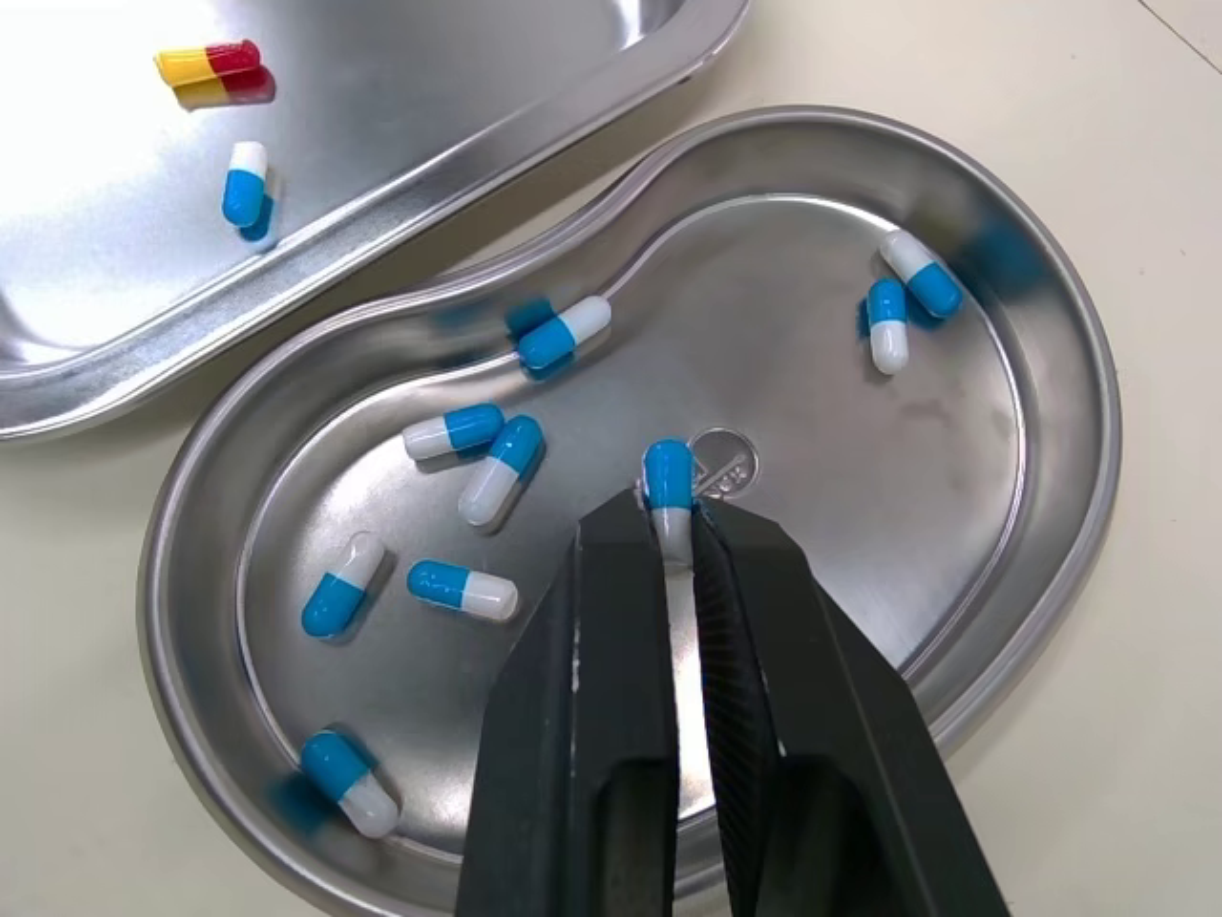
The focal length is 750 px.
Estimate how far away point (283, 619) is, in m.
0.14
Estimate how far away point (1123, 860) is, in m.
0.13
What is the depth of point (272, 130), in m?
0.17
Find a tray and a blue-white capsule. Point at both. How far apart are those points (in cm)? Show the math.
Tray: pixel (944, 491), depth ≈ 15.2 cm
Blue-white capsule: pixel (478, 593), depth ≈ 13.5 cm
Offset across the image ≈ 9.4 cm
Depth offset = 15.2 - 13.5 = 1.7 cm
Total distance = sqrt(offset across the image^2 + depth offset^2) = sqrt(9.4^2 + 1.7^2) = 9.6 cm
